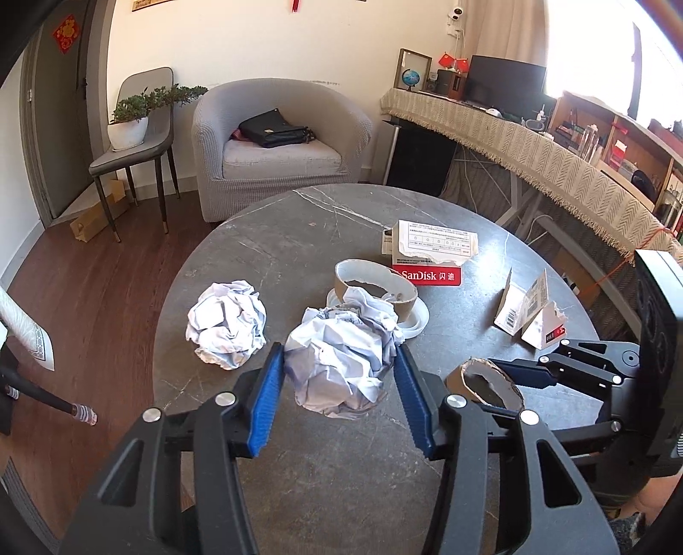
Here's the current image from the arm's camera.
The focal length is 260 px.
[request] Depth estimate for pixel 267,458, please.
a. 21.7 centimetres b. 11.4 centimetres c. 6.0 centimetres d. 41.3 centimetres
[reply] b
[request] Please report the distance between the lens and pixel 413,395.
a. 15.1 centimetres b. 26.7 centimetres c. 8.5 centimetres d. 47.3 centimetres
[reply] c
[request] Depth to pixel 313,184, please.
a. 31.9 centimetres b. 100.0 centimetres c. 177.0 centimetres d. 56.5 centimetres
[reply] b
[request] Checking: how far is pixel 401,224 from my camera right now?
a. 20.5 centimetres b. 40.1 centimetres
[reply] a
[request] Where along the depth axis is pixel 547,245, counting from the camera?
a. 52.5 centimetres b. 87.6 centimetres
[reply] b
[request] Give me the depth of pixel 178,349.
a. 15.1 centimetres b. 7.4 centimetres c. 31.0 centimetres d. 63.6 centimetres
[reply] a
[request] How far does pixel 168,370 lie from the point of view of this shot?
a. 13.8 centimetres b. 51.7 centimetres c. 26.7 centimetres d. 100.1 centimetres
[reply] a
